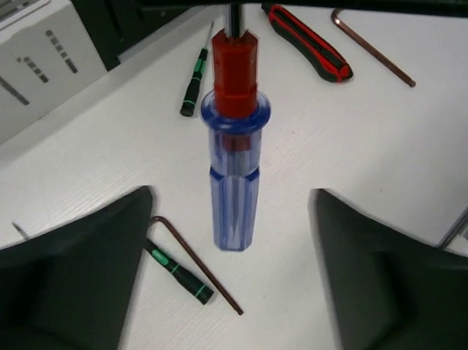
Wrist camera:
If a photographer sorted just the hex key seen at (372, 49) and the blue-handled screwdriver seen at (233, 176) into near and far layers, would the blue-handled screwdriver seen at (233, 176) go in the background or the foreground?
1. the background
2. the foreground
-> 2
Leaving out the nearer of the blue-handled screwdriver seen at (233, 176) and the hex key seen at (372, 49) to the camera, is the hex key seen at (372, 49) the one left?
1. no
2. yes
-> 2
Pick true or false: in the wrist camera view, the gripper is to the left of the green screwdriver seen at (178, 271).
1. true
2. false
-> 2
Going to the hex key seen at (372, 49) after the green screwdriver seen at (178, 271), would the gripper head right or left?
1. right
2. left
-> 1
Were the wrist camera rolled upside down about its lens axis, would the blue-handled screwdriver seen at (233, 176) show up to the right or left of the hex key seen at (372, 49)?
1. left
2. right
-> 2
